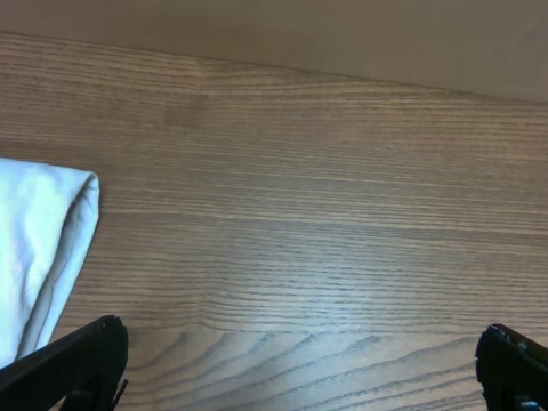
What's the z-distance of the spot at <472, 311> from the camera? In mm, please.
304mm
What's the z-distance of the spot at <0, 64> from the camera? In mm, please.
351mm
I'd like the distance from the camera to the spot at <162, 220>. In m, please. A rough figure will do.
0.31m
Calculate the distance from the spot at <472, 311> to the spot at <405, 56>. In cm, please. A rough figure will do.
24cm
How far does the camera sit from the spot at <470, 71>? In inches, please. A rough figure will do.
14in
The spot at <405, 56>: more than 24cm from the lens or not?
yes
